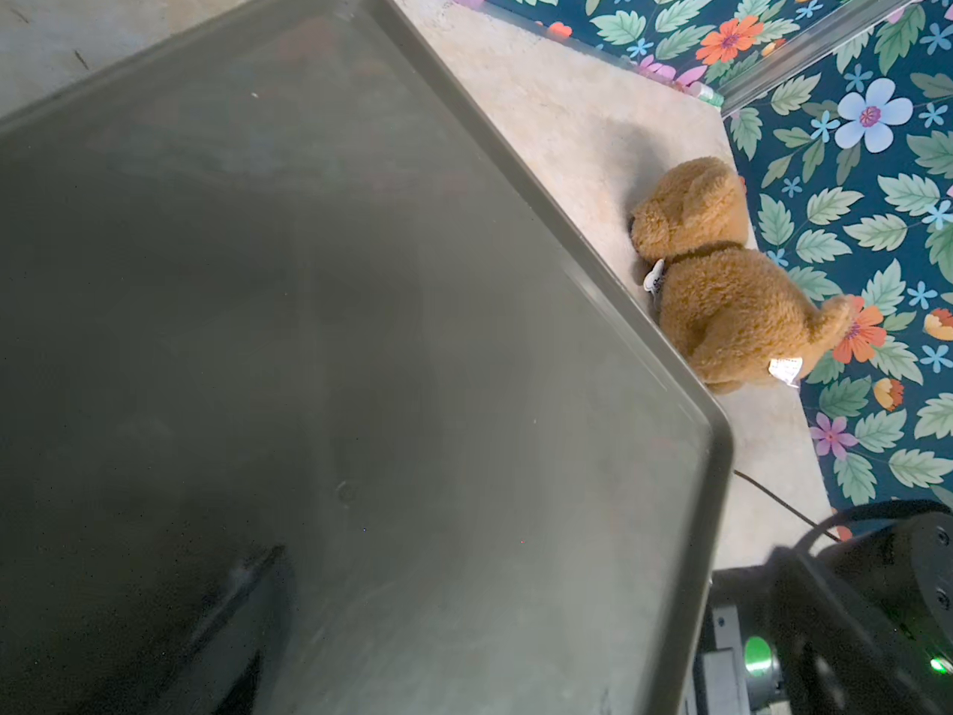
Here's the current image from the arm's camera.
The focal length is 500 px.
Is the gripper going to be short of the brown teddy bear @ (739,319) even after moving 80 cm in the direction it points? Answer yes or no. No.
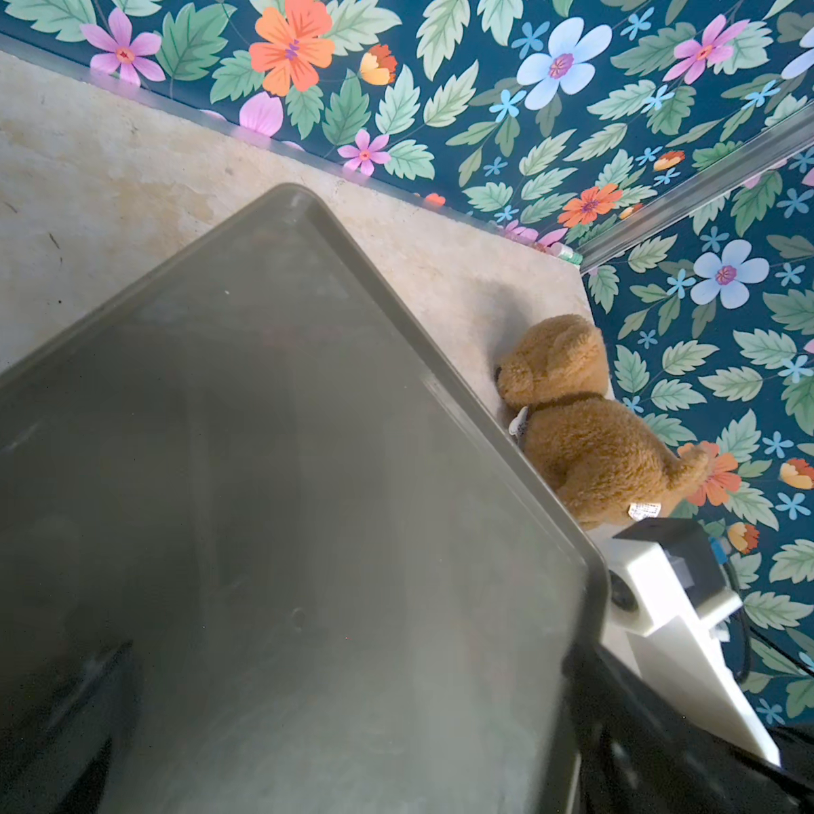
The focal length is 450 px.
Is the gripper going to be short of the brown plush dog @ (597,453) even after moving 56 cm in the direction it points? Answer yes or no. No.
